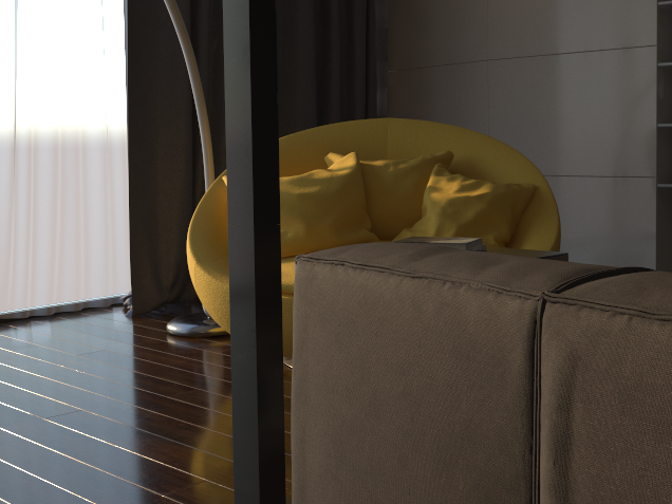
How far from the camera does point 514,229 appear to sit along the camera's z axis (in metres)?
3.82

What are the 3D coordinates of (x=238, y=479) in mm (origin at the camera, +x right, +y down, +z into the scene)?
(-213, 510, 2191)

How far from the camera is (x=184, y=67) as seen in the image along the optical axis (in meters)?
5.13

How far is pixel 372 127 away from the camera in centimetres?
438

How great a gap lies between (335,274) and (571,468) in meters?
0.64

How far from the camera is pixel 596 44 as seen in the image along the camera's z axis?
4.93 metres

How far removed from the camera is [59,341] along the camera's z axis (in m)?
4.47

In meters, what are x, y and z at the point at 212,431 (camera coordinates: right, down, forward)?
(-0.36, 0.54, 2.96)

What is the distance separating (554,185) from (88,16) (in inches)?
106

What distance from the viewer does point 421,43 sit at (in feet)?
19.9

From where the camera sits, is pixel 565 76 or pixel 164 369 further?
pixel 565 76

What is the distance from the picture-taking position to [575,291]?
1.22 metres

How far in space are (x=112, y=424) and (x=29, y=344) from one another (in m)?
1.48

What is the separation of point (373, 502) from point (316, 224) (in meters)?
2.31

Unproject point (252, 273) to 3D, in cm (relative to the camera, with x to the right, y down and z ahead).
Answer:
(-18, 4, 209)

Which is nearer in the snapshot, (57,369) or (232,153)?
(232,153)

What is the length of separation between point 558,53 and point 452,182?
168 centimetres

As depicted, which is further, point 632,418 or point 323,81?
point 323,81

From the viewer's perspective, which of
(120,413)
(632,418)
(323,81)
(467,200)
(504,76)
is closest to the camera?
(632,418)

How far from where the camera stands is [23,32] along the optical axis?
4937 millimetres

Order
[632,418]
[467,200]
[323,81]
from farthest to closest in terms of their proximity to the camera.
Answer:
1. [323,81]
2. [467,200]
3. [632,418]

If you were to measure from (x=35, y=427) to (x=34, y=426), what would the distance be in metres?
0.01

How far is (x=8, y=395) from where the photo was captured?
353cm
